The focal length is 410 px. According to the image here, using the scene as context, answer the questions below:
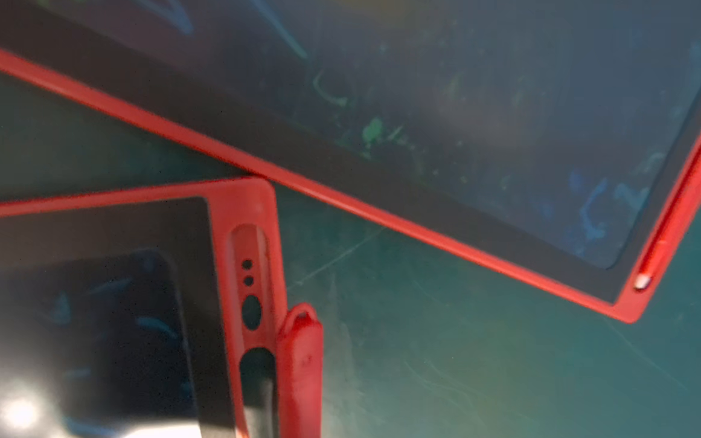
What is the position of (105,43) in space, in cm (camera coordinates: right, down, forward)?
(-4.6, -3.0, 7.2)

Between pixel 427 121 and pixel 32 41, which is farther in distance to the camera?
pixel 427 121

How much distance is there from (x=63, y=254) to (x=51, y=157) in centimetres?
1.8

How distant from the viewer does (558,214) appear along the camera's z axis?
0.422ft

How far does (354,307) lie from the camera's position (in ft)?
0.35

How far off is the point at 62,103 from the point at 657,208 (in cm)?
16.9

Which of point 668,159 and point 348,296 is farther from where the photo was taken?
point 668,159

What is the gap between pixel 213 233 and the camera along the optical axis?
0.285 feet

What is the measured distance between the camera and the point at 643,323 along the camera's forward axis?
0.529ft

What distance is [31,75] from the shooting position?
0.223 feet

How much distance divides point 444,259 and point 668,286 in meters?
0.10

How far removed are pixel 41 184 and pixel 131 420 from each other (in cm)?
5.3

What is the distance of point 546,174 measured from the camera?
0.404 ft

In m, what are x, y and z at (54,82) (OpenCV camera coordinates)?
(-0.055, -0.023, 0.070)

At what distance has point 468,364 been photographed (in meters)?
0.13

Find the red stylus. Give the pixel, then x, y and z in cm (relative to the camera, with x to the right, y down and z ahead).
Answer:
(300,388), at (-1.0, 3.1, 7.5)

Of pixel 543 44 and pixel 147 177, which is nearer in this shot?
pixel 147 177

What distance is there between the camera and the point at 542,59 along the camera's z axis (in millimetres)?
115
